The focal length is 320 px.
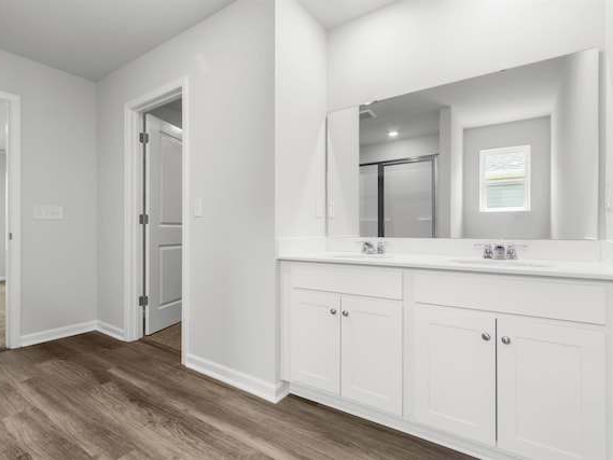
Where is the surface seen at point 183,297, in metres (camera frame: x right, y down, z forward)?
(-0.92, 0.51, 2.39)

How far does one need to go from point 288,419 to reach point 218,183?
4.88 feet

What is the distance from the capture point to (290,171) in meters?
2.02

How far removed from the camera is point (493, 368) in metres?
1.33

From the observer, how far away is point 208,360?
222 centimetres

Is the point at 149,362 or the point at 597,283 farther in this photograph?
the point at 149,362

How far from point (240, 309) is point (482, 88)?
1.95 meters

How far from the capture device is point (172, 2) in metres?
2.08

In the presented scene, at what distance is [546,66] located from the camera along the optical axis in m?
1.68

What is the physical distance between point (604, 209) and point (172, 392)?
98.4 inches

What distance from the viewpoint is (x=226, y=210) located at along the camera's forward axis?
2127mm

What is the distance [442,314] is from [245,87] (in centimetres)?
172

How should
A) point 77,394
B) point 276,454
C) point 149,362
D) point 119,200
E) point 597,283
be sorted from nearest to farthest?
point 597,283, point 276,454, point 77,394, point 149,362, point 119,200

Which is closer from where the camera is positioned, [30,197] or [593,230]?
[593,230]

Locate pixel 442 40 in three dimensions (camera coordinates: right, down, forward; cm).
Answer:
(81, -113, 194)

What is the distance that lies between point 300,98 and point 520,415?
6.51 ft

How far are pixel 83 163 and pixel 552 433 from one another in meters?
3.89

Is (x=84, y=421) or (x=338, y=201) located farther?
(x=338, y=201)

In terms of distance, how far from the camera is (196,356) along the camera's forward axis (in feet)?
7.52

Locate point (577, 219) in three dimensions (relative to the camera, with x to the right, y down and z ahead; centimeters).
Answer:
(132, -5, 160)

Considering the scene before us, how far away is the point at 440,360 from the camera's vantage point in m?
1.45

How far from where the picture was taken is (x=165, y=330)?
10.2 ft

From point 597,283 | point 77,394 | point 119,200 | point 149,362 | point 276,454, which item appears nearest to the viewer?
point 597,283
